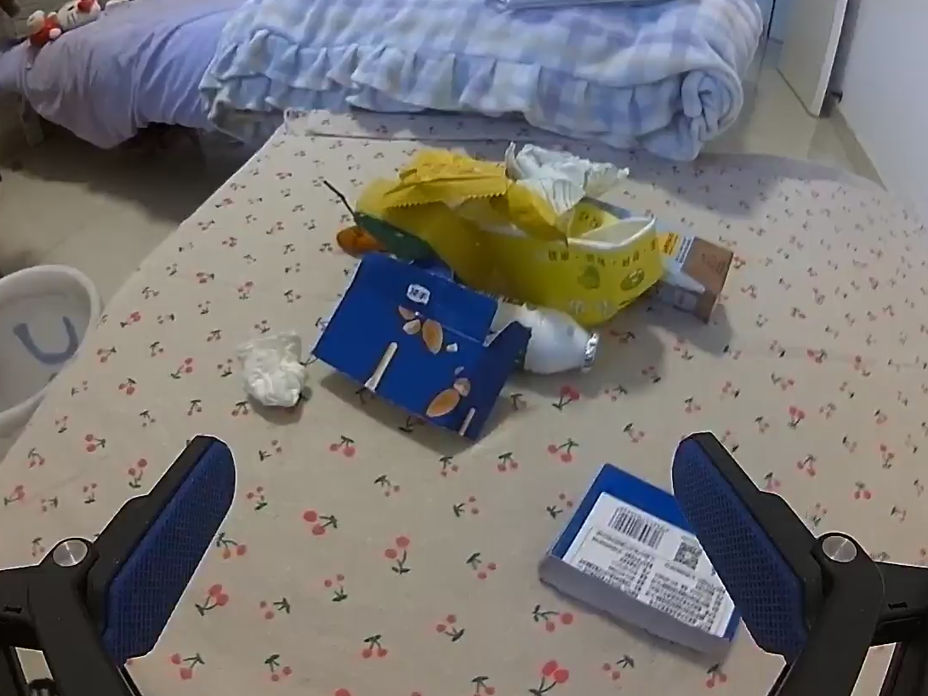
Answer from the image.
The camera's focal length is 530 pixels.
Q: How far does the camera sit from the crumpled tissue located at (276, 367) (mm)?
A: It's 278 mm away.
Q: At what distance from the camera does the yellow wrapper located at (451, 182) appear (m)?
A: Depth: 0.27 m.
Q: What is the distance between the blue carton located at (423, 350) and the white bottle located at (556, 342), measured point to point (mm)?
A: Estimated: 73 mm.
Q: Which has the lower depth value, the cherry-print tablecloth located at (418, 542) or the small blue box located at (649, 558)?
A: That would be the small blue box.
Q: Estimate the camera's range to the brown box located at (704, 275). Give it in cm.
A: It's about 30 cm away.
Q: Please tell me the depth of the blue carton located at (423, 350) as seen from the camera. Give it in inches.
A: Approximately 11 in.
